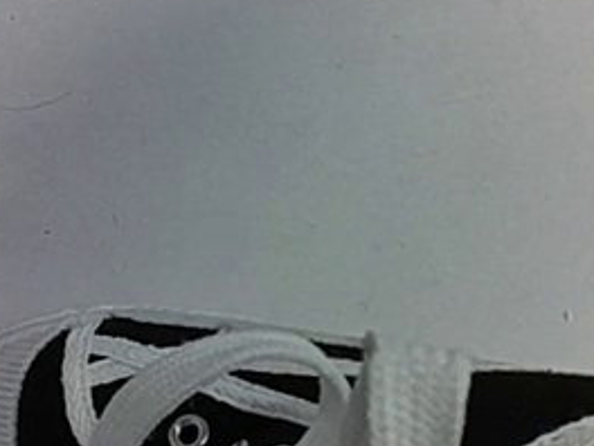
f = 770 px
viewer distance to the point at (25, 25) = 30.9 centimetres
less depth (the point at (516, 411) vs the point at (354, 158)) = the point at (516, 411)
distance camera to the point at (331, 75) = 24.9 centimetres
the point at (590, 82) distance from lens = 22.1 centimetres
